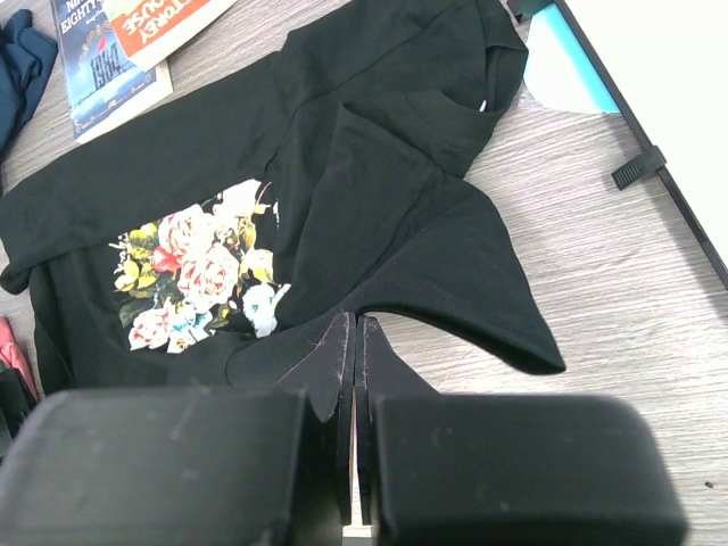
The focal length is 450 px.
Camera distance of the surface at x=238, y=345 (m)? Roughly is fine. 0.37 m
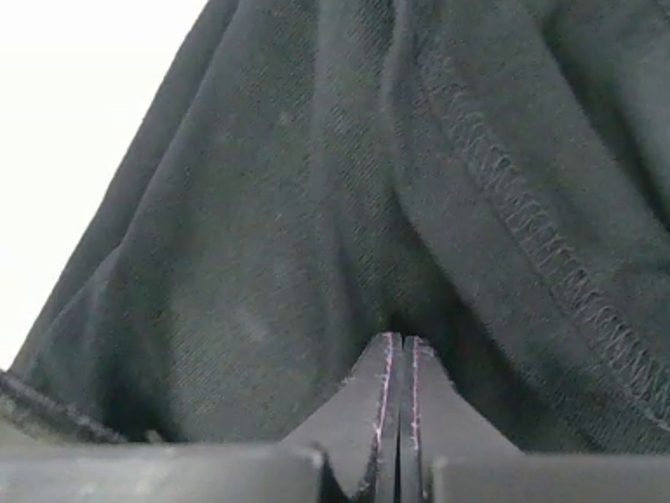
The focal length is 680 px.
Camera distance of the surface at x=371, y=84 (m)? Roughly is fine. 0.14 m
